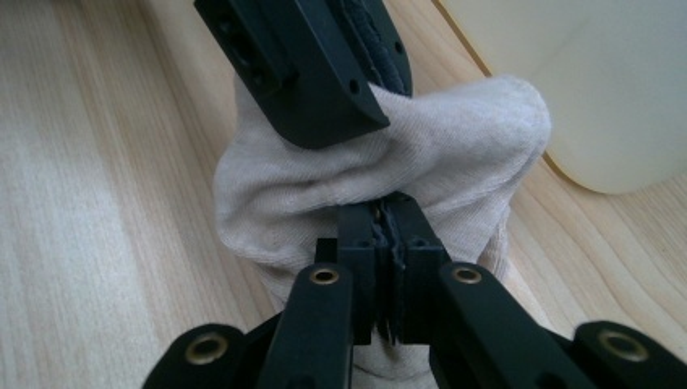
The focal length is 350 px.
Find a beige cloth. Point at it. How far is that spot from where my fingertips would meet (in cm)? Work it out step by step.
Where the fingertips would meet: at (370, 215), depth ≈ 11.2 cm
Beige cloth: at (454, 153), depth ≈ 7.8 cm
Ahead = object depth - fingertip depth = 7.8 - 11.2 = -3.4 cm
Right of the fingertips ≈ 1.6 cm
Down from the fingertips ≈ -1.6 cm
Total distance = √(ahead² + right² + down²) = √((-3.4)² + 1.6² + (-1.6)²) = 4.1 cm
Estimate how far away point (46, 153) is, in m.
0.111
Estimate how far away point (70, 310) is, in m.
0.096
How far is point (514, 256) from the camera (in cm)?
12.9
